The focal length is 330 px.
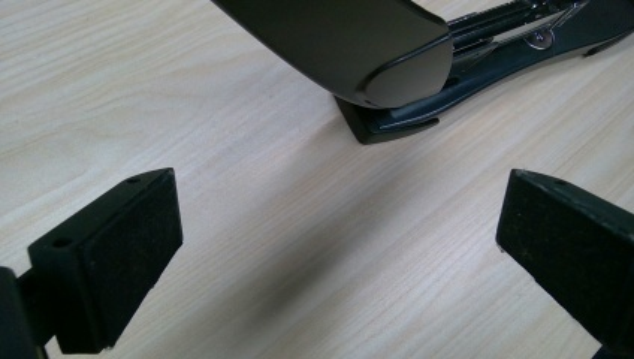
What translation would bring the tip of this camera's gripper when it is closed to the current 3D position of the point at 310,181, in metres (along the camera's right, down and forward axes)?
(-0.013, -0.006, 0.064)

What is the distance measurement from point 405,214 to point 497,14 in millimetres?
116

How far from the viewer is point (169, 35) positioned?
0.195 m

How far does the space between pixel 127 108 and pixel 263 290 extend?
0.124 metres

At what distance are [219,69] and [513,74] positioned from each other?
0.589ft

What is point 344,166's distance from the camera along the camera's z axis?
0.598 ft

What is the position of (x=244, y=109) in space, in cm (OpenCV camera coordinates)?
(-4.2, -4.0, 18.6)

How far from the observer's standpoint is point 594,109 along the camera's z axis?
8.44 inches

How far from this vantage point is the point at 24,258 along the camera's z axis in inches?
5.95

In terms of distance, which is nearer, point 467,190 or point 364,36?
point 364,36

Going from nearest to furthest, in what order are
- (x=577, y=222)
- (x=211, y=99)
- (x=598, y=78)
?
(x=577, y=222)
(x=211, y=99)
(x=598, y=78)

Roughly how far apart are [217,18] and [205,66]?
3.6 cm

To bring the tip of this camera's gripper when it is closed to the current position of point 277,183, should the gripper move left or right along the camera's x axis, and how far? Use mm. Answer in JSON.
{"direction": "left", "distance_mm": 31}

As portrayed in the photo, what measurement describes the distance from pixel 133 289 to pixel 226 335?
0.093m

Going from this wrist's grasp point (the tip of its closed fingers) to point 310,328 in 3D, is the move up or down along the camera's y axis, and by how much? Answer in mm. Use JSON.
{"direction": "down", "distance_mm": 64}

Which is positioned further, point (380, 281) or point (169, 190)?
point (380, 281)

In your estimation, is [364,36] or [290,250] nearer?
[364,36]

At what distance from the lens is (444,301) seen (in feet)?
0.547

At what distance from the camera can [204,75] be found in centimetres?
18.9

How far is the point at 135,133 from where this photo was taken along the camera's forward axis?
175 mm

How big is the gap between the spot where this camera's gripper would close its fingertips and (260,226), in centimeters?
6.8

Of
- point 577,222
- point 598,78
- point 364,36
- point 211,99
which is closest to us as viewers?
point 577,222

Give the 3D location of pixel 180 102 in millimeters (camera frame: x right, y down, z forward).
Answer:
(-77, -44, 183)

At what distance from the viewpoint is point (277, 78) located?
194 mm

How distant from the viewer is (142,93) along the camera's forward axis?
0.182 metres

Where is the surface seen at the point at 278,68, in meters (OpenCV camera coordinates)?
(-0.023, -0.068, 0.196)

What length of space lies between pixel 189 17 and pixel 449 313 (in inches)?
8.92
